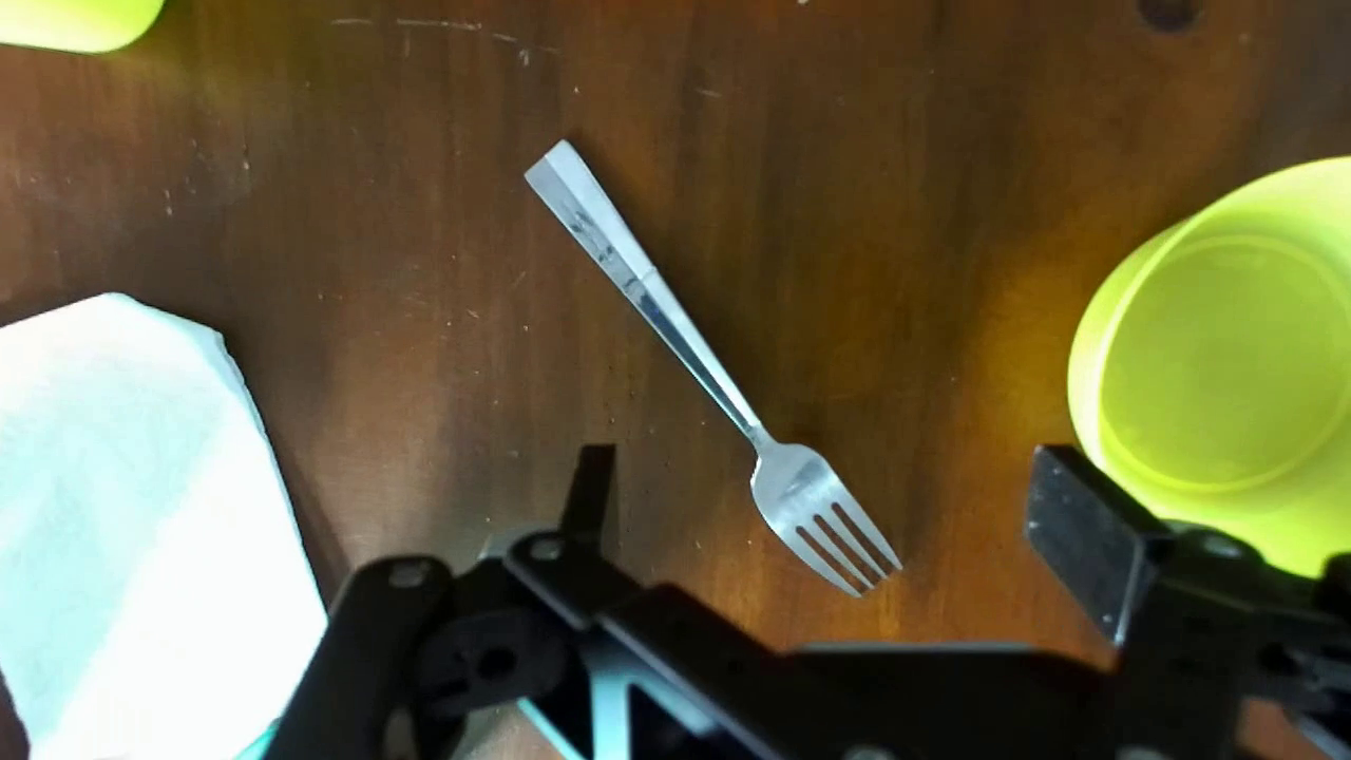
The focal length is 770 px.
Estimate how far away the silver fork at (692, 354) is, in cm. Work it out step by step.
Actual size ~ 18.5 cm
Edges: (543, 159), (870, 588)
Size in pixels = sqrt((870 - 543)**2 + (588 - 159)**2) = 539 px
Depth = focal length * actual size / size in pixels = 770 * 18.5 / 539 = 26.4 cm
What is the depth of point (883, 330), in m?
0.256
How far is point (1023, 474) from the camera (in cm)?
26.1
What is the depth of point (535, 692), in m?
0.115
